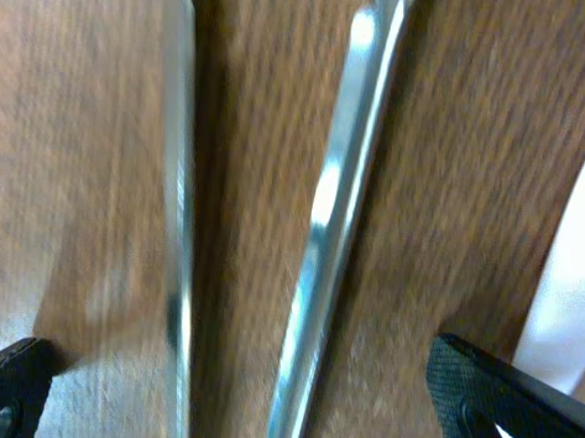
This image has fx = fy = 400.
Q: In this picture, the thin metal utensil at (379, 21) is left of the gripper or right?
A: right
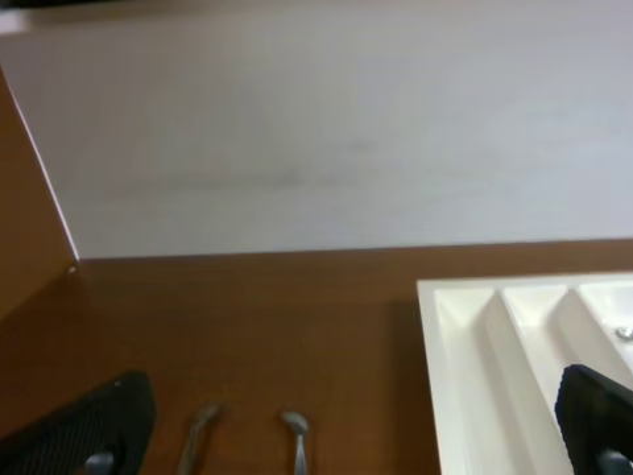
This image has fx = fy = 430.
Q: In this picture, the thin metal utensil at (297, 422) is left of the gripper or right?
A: left
